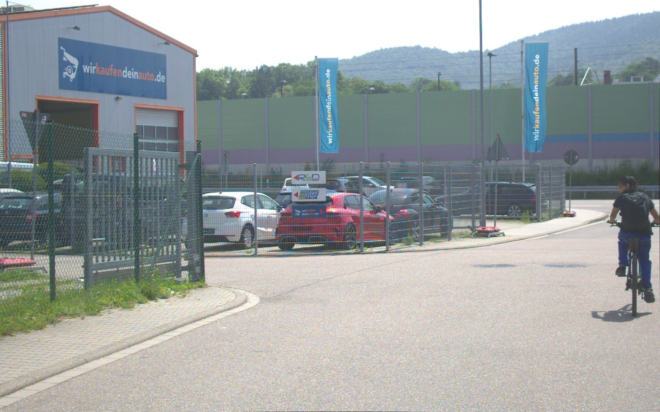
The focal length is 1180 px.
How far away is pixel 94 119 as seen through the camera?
5950cm

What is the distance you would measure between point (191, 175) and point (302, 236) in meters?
10.9

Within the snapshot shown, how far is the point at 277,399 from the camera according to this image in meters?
8.19

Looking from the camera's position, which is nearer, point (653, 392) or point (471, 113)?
point (653, 392)

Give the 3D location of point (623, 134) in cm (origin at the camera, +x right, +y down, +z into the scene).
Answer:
(1817, -412, 7241)

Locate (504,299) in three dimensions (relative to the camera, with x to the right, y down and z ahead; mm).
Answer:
(2306, 1276, 15409)

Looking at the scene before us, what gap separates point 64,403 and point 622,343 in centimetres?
582

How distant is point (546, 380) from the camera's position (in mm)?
9128

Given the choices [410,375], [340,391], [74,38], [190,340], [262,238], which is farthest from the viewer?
[74,38]

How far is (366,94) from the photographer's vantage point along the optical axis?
79.5 metres

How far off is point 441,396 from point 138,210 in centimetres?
859

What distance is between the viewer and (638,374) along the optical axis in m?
9.64

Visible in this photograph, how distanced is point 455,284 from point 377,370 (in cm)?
812

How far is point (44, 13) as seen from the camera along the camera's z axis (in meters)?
45.6

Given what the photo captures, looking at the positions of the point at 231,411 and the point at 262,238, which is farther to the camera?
the point at 262,238

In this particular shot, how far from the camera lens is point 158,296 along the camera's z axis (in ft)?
47.7

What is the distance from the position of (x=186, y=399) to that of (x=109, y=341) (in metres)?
2.73

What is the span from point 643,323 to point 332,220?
1520cm

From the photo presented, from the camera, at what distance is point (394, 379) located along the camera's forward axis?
9.19 meters

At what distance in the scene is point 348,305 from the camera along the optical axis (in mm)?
14605

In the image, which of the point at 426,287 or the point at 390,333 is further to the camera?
the point at 426,287

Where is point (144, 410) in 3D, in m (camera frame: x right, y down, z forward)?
(-1.21, 1.37, 7.80)

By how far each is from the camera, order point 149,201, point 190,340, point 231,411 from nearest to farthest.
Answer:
1. point 231,411
2. point 190,340
3. point 149,201
